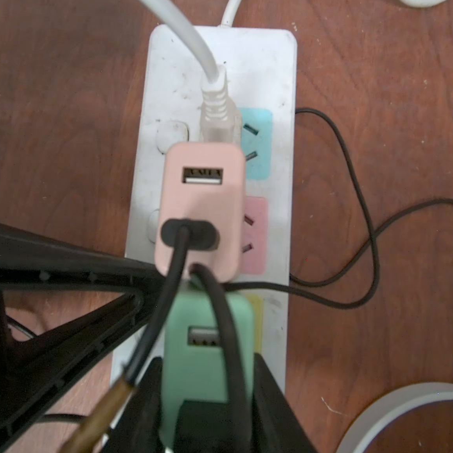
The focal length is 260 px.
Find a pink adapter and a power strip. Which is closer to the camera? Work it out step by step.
Pink adapter: at (203, 192), depth ≈ 8.0 cm
Power strip: at (255, 53), depth ≈ 13.6 cm
Comparison: 8.0 < 13.6
Closer: pink adapter
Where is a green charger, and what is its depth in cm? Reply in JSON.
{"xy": [193, 355], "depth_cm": 7.2}
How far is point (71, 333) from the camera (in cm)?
10.2
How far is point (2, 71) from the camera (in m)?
0.169
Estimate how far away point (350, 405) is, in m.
0.140
